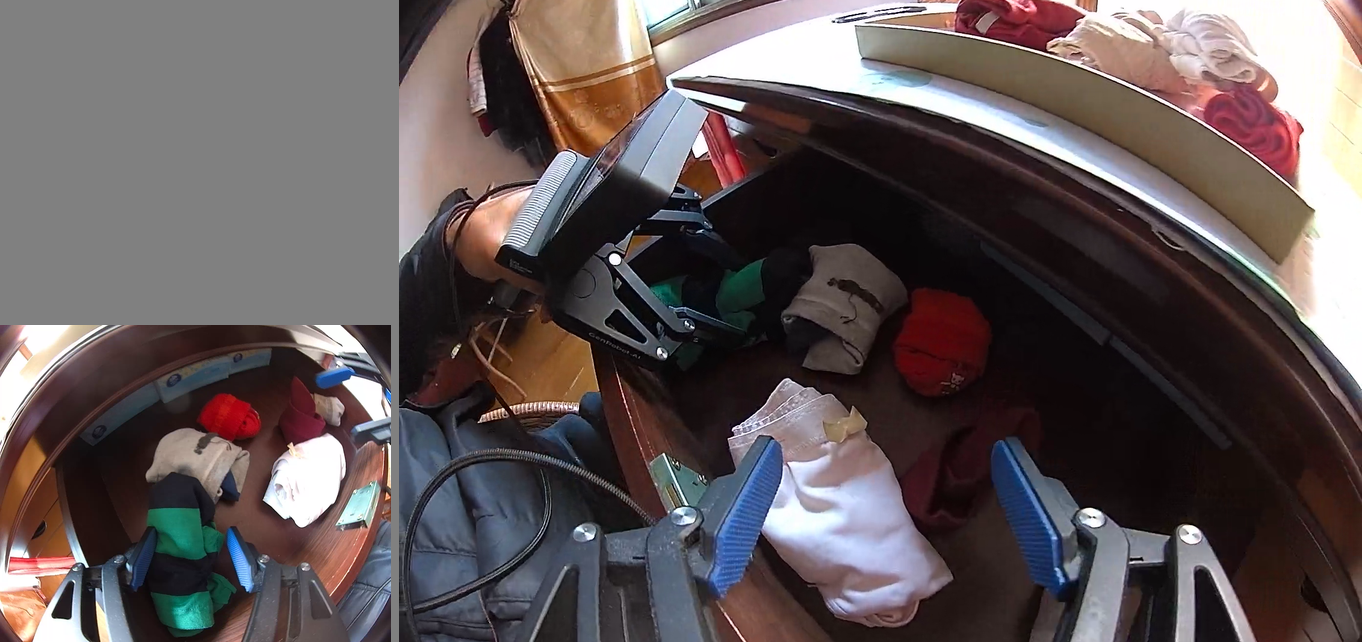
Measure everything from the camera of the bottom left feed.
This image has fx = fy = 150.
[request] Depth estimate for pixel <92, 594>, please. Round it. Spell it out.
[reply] Two inches.
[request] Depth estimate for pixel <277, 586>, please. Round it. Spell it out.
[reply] Two inches.
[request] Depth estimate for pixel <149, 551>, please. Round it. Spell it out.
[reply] Four inches.
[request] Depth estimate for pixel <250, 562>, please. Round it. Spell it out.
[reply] Three inches.
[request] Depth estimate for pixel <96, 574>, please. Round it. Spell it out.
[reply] Two inches.
